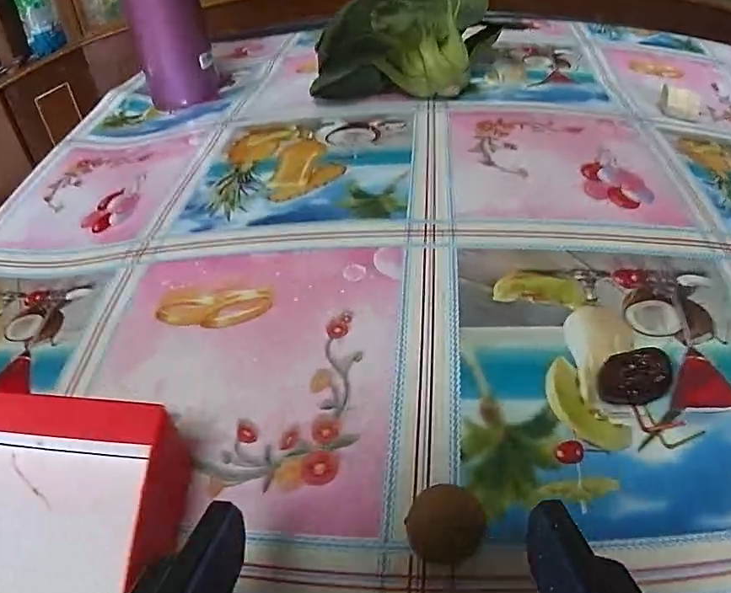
**Camera distance of the surface at 60,205, in centimetres? Roughly is fine.**
31cm.

**Find the depth of the red tray at 158,448. (Unit: centimetres) Roughly is fine.**
13cm.

**Depth estimate for the brown round fruit at 444,536, please. (Unit: centimetres) Roughly is fine.**
12cm.

**how far apart the red tray at 158,448 and the tablecloth at 263,347
(Unit: centimetres) Roughly is fine.**
7cm.

**Does the surface at 344,281 or the surface at 577,364 sit farther from the camera?**
The surface at 344,281.

**What is the Euclidean distance between the surface at 726,558 and the brown round fruit at 444,536, in centimetres? Roughly is fine.**
9cm.

